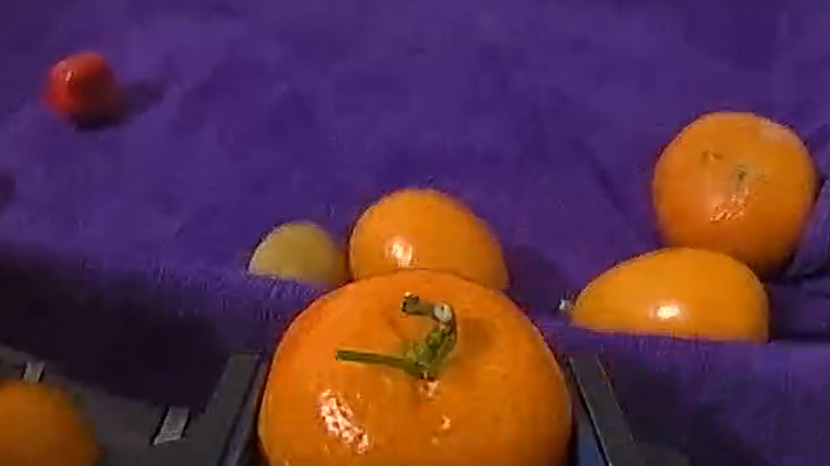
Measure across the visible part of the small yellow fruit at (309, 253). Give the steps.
Real size ≈ 2.1 cm
Edges: (260, 243), (346, 262)
Size in the image = √((346 − 260)² + (262 − 243)²) = 88 px
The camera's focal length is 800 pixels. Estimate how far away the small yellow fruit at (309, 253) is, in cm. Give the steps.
Depth = focal length × real size / size in the image = 800 × 2.1 / 88 = 19.1 cm
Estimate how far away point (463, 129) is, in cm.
24.5
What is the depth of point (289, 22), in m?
0.300
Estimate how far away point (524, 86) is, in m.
0.260
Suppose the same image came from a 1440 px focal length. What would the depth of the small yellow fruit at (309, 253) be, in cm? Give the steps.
Depth = focal length × real size / size in the image = 1440 × 2.1 / 88 = 34.4 cm
